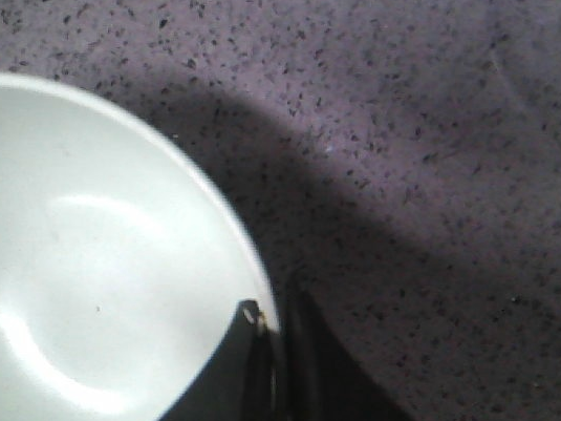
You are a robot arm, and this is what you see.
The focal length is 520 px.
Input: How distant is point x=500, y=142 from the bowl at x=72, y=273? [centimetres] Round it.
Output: 14 centimetres
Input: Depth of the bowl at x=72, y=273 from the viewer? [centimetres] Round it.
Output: 16 centimetres
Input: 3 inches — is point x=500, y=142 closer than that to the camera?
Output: no
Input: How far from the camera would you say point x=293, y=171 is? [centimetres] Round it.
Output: 17 centimetres
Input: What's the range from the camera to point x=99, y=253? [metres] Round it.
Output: 0.16 metres
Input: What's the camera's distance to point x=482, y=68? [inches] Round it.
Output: 6 inches
